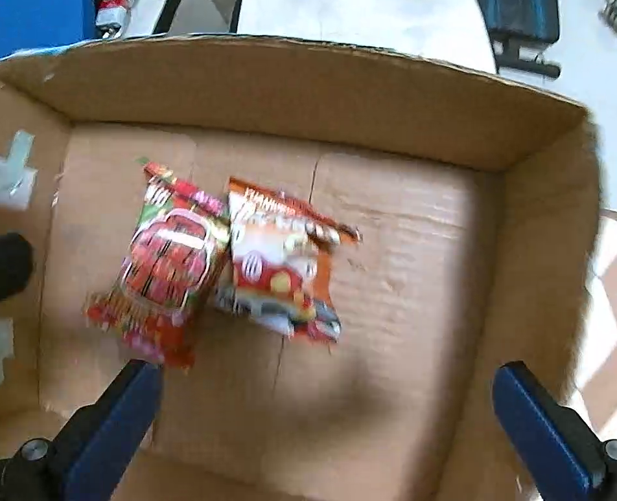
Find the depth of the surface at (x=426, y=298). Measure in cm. Estimated at 22.9 centimetres.
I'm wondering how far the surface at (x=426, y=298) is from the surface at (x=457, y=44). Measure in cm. About 48.3 centimetres.
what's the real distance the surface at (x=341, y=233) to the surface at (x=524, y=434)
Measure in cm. Roughly 14.3 centimetres.
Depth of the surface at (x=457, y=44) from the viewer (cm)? 52.6 centimetres, roughly.
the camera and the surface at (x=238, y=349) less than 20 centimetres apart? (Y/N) N
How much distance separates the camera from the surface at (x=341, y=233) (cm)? Close to 20.8 centimetres.
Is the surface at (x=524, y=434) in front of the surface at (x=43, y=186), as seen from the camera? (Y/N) Y
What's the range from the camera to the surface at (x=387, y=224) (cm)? Close to 23.3 centimetres.
